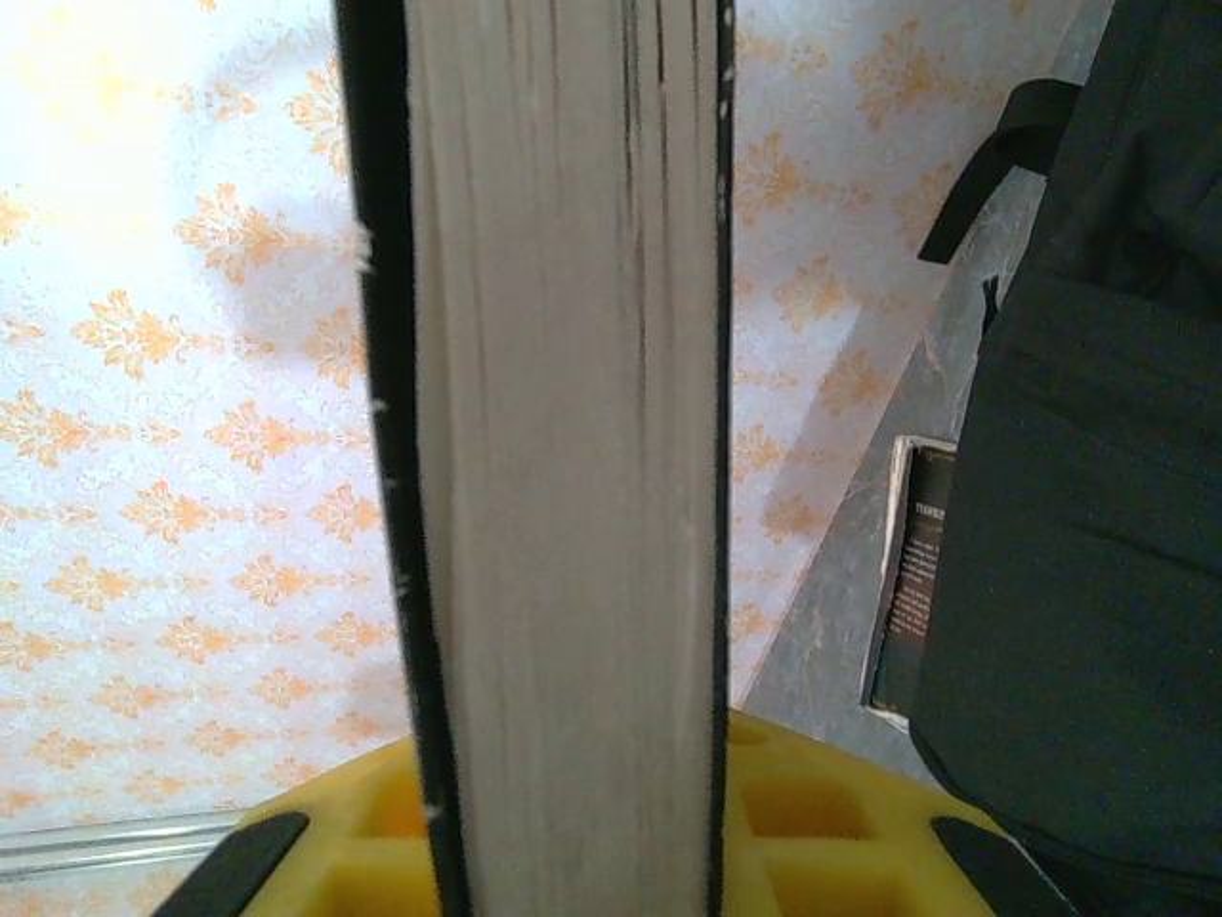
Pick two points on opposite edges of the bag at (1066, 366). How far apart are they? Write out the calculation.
Real span ≈ 37.1 cm
Endpoints: (1066, 86), (1066, 868)
Span in the image = 868 − 86 = 782 px
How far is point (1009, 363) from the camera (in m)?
0.335
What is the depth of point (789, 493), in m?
0.642
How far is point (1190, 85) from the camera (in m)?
0.270
